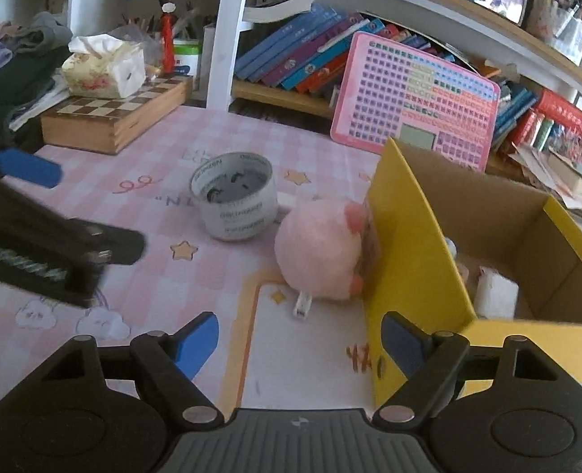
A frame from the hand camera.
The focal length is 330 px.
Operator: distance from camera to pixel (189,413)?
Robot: 54mm
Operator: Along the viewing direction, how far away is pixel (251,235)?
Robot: 317mm
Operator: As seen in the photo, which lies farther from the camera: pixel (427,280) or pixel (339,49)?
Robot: pixel (339,49)
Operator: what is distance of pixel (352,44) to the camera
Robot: 526mm
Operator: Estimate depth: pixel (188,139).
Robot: 477mm
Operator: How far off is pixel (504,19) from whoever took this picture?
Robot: 422mm
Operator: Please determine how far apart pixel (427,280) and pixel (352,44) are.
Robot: 502mm
